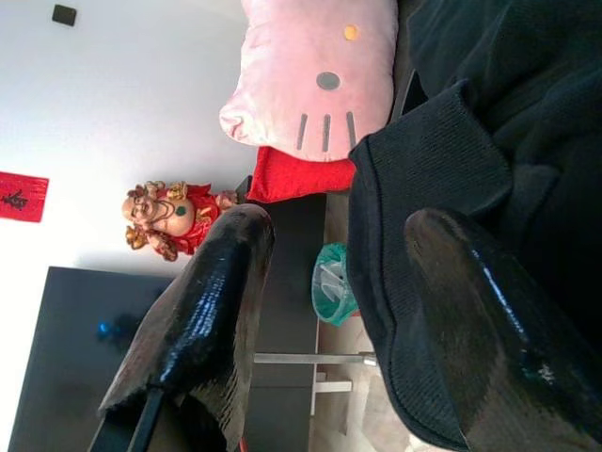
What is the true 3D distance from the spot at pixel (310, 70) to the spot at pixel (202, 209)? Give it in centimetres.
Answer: 100.4 centimetres
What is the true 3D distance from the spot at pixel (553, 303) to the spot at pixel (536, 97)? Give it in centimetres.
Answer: 7.7 centimetres
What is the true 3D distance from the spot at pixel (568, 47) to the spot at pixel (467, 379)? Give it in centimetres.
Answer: 9.5 centimetres
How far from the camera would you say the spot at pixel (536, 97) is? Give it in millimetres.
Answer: 114 millimetres
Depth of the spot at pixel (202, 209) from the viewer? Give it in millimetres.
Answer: 1513 millimetres
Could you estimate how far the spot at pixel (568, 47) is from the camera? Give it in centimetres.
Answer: 10.6 centimetres
